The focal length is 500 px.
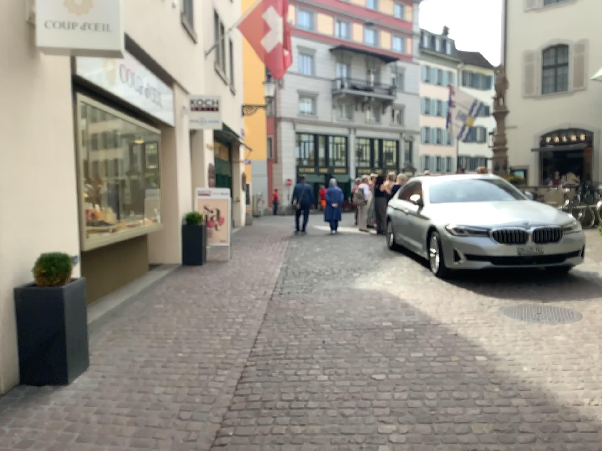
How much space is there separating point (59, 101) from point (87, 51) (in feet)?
1.58

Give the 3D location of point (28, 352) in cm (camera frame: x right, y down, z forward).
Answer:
(-187, 88, 346)

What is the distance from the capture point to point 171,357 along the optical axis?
4.03 m

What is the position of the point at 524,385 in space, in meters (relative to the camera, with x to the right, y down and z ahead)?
(1.45, 1.02, 3.16)

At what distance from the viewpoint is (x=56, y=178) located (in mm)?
4109

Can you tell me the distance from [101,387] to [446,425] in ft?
7.48

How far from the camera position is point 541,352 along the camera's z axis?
3705 millimetres

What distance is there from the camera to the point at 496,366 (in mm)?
3498

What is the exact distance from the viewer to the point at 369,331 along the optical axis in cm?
450

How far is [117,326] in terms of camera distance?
191 inches

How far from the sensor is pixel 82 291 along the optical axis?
3.76 meters

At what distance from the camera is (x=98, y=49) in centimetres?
398

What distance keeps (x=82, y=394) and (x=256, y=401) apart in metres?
1.17

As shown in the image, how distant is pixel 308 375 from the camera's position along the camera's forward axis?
3541 mm

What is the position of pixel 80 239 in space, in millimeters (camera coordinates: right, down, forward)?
(-2082, 134, 4789)

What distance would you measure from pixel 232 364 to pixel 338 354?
32.7 inches

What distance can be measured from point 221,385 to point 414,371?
1.36 m
